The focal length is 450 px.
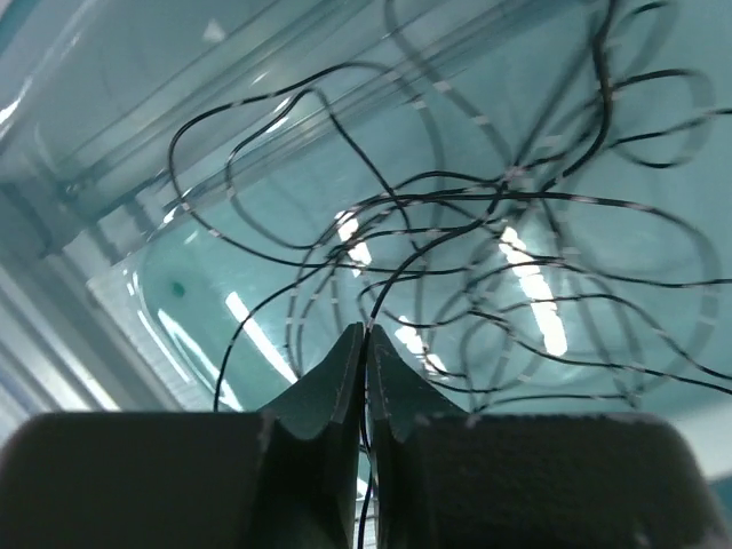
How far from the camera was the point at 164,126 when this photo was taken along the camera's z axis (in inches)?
6.99

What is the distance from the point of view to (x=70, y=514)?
0.097ft

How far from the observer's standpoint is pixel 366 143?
165mm

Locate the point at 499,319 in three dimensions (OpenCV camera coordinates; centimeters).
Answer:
(5.3, 1.6, 18.3)

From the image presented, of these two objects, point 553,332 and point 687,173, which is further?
point 553,332

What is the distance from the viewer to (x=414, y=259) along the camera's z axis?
180mm

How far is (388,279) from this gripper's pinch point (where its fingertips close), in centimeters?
4.2

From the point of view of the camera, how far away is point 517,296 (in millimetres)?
178

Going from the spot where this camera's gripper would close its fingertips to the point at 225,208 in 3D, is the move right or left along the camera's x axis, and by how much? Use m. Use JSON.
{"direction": "left", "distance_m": 0.058}

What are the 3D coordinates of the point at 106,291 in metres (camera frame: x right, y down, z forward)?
(-0.133, 0.005, 0.225)

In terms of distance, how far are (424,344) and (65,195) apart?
17.9 centimetres

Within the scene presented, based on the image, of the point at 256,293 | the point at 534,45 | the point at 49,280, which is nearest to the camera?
the point at 534,45

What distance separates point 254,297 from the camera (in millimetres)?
204

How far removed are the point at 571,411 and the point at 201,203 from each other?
182mm

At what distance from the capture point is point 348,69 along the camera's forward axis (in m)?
0.152

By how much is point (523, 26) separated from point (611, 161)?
5.3cm

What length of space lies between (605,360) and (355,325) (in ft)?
0.364

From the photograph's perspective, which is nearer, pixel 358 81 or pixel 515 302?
pixel 358 81

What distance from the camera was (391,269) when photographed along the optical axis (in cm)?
18.3

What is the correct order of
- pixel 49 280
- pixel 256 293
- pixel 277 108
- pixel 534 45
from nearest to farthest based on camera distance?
pixel 534 45 → pixel 277 108 → pixel 256 293 → pixel 49 280

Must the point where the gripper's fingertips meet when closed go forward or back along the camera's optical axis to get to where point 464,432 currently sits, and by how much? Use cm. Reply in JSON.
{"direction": "back", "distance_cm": 11.5}

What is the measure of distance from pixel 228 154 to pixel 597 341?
0.164 metres

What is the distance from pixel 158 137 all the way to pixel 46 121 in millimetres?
56

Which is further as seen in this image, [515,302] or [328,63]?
[515,302]

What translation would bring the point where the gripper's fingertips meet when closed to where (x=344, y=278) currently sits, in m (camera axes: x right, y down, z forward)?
(-0.008, -0.018, 0.040)

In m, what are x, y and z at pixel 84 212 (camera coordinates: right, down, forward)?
(-0.134, -0.033, 0.209)

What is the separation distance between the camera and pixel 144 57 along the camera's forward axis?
16.9 cm
